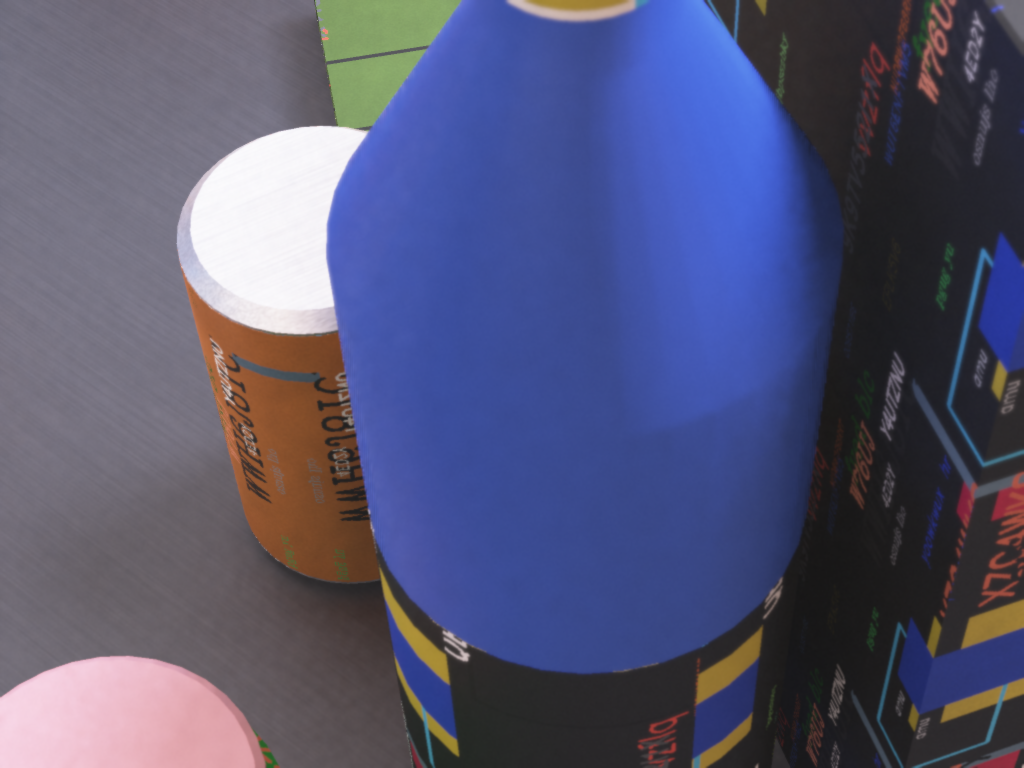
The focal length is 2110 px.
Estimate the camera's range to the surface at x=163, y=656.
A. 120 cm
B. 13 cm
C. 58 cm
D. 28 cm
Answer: C
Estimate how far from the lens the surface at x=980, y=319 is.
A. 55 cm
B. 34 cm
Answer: B
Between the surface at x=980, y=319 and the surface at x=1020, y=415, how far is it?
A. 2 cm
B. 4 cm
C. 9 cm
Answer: A
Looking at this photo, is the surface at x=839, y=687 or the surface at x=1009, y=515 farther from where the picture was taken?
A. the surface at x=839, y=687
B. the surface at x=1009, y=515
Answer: A
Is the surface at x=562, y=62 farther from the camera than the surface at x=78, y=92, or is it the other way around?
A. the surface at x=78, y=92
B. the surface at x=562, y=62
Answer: A
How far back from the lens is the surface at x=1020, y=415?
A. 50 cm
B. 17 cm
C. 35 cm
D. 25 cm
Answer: C
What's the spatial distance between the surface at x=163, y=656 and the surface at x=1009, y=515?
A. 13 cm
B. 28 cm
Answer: B
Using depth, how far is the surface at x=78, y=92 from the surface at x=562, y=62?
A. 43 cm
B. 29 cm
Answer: A
